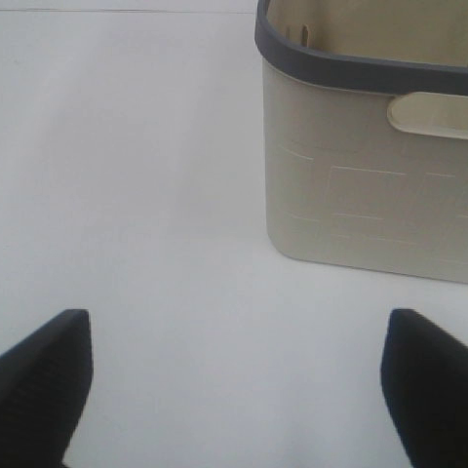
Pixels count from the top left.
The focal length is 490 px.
Q: Please report the left/right offset of the beige basket located at (393, 175) from the gripper.
A: Right 10.4 cm
Q: In gripper-forward terms, how far away is the beige basket located at (393, 175) from the tips?
A: 19.7 cm
